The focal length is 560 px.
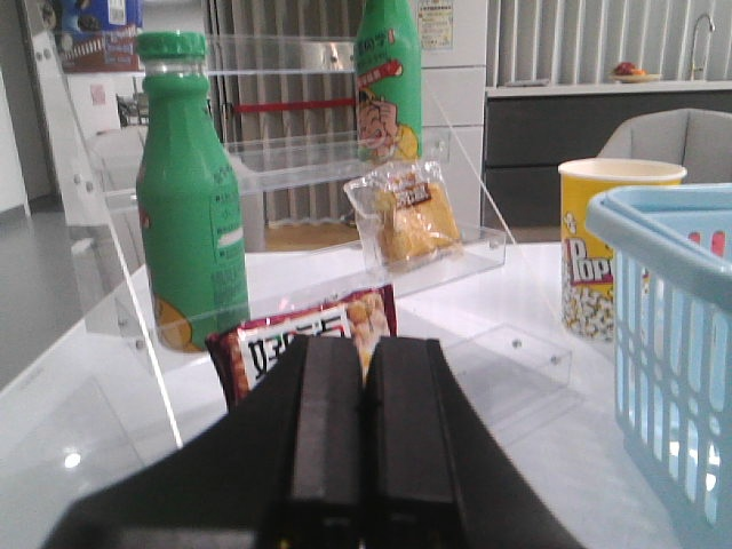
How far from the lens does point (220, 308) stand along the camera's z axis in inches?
14.88

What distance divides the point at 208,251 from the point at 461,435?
30.7cm

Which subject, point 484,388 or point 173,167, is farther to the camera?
point 484,388

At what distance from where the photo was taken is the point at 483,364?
55.9 cm

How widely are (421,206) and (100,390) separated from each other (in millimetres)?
349

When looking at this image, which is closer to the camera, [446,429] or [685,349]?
[446,429]

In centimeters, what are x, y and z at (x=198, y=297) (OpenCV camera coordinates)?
(-11.1, 3.2, 37.0)

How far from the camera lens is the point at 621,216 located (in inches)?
13.95

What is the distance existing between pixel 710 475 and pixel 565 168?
34.3cm

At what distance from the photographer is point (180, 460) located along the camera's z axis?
7.1 centimetres

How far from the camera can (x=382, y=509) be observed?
0.07m

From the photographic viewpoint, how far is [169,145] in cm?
35.0

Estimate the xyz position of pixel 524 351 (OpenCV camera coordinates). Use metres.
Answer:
(0.162, 0.106, 0.579)

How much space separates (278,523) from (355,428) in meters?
0.02

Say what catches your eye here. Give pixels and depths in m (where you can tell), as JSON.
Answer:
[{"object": "bread", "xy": [414, 216], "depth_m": 0.508}, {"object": "clear shelf", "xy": [480, 243]}, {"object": "green bottle", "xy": [191, 195], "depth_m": 0.352}]

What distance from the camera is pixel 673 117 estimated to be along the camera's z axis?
5.131 ft

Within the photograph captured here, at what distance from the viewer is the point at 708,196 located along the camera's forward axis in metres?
0.43
